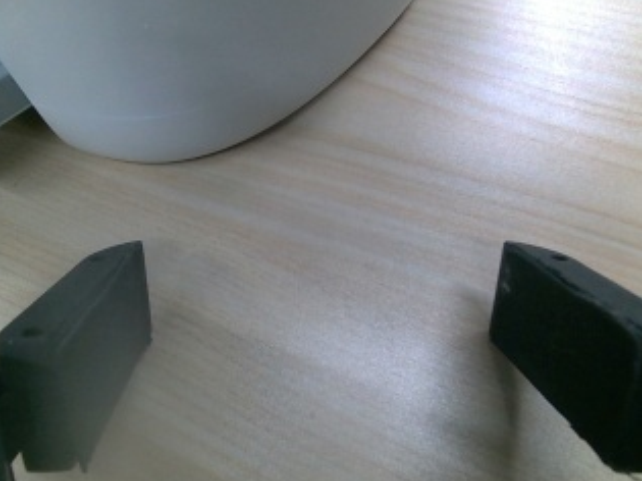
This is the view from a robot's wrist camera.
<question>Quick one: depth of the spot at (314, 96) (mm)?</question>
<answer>The depth is 157 mm.</answer>
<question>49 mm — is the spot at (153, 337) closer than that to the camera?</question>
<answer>Nope.</answer>
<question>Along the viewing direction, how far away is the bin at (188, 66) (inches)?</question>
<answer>Close to 4.5 in.</answer>
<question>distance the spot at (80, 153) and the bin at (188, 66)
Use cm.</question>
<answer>Just about 6.0 cm.</answer>
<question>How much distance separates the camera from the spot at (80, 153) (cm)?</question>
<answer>14.6 cm, roughly.</answer>
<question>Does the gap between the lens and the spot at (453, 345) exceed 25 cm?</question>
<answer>Nope.</answer>
